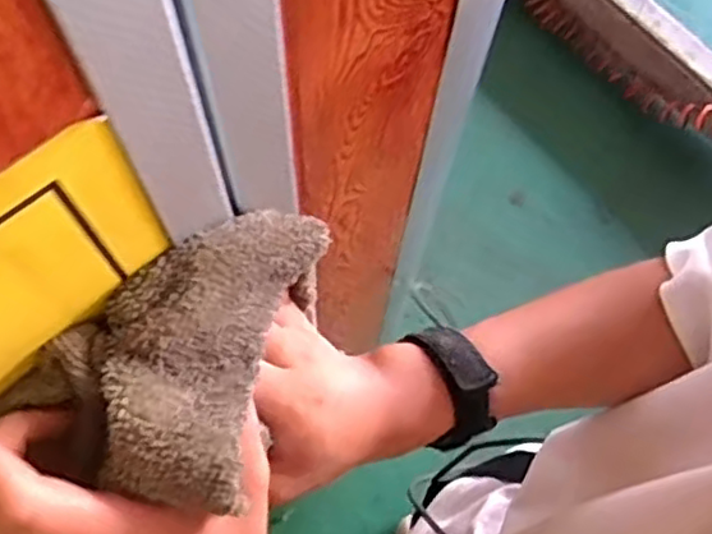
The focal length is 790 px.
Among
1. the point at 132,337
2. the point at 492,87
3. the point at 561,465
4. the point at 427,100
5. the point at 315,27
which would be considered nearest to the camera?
the point at 315,27

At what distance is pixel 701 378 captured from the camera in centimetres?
37.7

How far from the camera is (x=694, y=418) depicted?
1.245 feet

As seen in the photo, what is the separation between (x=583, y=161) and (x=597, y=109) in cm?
11.1

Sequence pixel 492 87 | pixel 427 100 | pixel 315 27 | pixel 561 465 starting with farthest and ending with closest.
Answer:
pixel 492 87 > pixel 561 465 > pixel 427 100 > pixel 315 27

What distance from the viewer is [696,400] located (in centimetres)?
38.0

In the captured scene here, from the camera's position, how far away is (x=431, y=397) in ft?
1.267

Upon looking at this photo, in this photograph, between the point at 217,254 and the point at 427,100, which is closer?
the point at 217,254

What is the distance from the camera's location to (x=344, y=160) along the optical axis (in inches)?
13.04

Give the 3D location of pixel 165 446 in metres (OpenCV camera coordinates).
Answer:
(-0.060, 0.057, 0.250)

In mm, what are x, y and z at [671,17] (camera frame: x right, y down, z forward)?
(650, -515, 1637)

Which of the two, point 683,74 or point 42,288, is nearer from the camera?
point 42,288

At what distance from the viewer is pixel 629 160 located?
5.202ft

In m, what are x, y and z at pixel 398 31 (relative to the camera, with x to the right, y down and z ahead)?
(0.015, -0.081, 0.275)

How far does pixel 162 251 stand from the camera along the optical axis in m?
0.272

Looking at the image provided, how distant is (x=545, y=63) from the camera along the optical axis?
1.597 metres

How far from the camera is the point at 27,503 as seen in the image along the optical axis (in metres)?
0.233

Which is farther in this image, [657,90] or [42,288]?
[657,90]

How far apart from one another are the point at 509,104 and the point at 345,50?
4.443ft

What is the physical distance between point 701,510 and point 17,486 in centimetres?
24.8

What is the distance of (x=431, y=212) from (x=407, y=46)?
1.286 meters

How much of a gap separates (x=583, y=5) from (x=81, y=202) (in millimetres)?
1627

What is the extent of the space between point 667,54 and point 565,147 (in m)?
0.283
